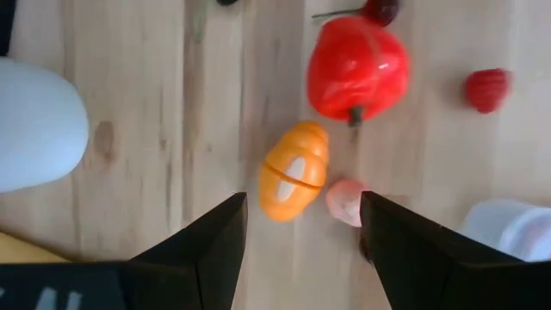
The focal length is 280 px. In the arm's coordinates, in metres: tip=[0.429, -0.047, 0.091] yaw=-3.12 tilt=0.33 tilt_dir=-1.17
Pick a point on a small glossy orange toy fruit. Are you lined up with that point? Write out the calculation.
Small glossy orange toy fruit: pixel (294, 171)
Where the gripper would land: (311, 179)
Error right in the image ≈ -0.011 m
Error up in the image ≈ 0.005 m
Image right, in the arm's axes = (cos(yaw), sin(yaw)) = (cos(-3.12), sin(-3.12)) = (-1.000, -0.022)
Image up, in the arm's axes = (-sin(yaw), cos(yaw)) = (0.022, -1.000)
Move = error right × image right + error up × image up = -0.011 × (-1.000, -0.022) + 0.005 × (0.022, -1.000) = (0.011, -0.005) m
New position = tip + move = (0.429, -0.047) + (0.011, -0.005) = (0.440, -0.052) m
Length of the move = √(0.011² + (-0.005)²) = 0.012 m
Lined up (within 0.02 m)? 0.012 < 0.02, so yes
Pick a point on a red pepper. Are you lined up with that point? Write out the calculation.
Red pepper: pixel (358, 69)
Where the gripper would land: (311, 179)
Error right in the image ≈ 0.024 m
Error up in the image ≈ 0.060 m
Image right, in the arm's axes = (cos(yaw), sin(yaw)) = (cos(-3.12), sin(-3.12)) = (-1.000, -0.022)
Image up, in the arm's axes = (-sin(yaw), cos(yaw)) = (0.022, -1.000)
Move = error right × image right + error up × image up = 0.024 × (-1.000, -0.022) + 0.060 × (0.022, -1.000) = (-0.023, -0.061) m
New position = tip + move = (0.429, -0.047) + (-0.023, -0.061) = (0.406, -0.108) m
Length of the move = √((-0.023)² + (-0.061)²) = 0.065 m
Lined up (within 0.02 m)? 0.065 ≥ 0.02, so no
